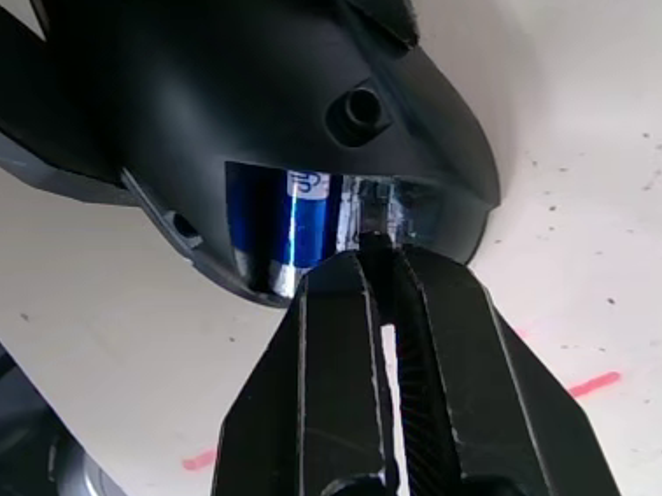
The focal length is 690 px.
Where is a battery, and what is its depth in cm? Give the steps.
Location: (305, 239)
Opposite edges: (276, 231), (333, 239)
Size in the image = √((333 − 276)² + (239 − 231)²) = 58 px
Physical size ≈ 1.0 cm
Distance from the camera = focal length × physical size / size in the image = 690 × 1.0 / 58 = 11.9 cm
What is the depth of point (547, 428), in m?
0.06
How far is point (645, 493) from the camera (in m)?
0.15
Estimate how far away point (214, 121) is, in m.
0.11
